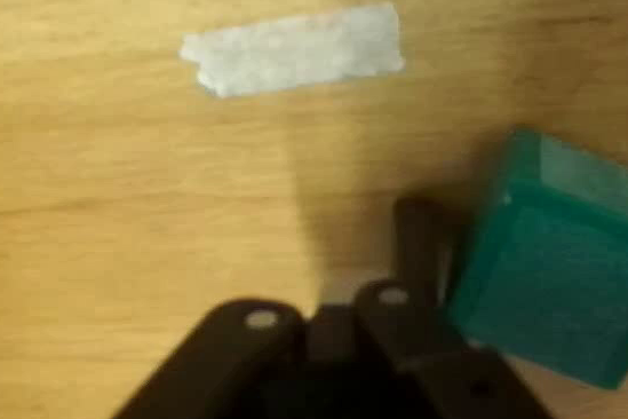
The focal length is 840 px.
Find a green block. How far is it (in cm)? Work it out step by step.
Position in the image: (572, 269)
Edges: (538, 364), (618, 165)
Span in pixels = √((618 − 538)² + (364 − 165)²) = 214 px
Physical span ≈ 3.7 cm
Distance = focal length × physical span ÷ span in pixels = 840 × 3.7 ÷ 214 = 14.5 cm
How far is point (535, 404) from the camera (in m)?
0.093
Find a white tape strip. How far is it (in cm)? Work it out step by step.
Position in the image: (294, 50)
Edges: (193, 68), (400, 37)
Span in pixels = √((400 − 193)² + (68 − 37)²) = 209 px
Physical span ≈ 4.0 cm
Distance = focal length × physical span ÷ span in pixels = 840 × 4.0 ÷ 209 = 16.1 cm
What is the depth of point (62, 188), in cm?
17.3
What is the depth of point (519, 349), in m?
0.142
